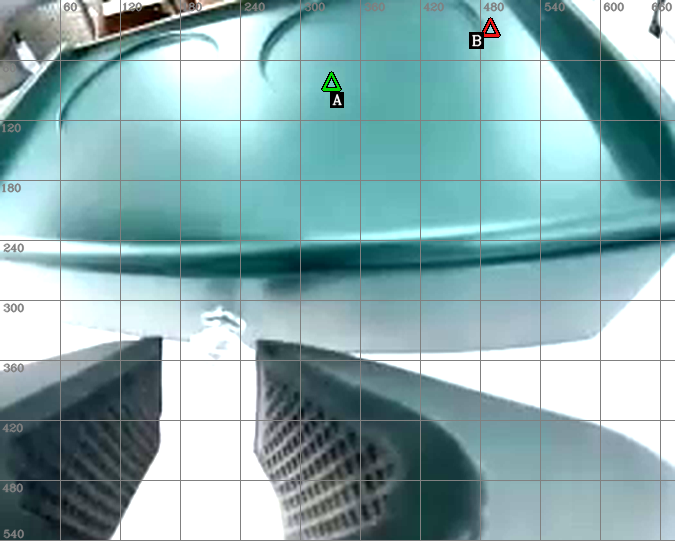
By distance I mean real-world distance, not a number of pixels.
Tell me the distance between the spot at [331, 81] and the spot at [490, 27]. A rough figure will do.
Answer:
Roughly 61mm.
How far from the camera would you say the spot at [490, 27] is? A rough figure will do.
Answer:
Roughly 121mm.
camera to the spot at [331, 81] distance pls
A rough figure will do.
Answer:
Roughly 119mm.
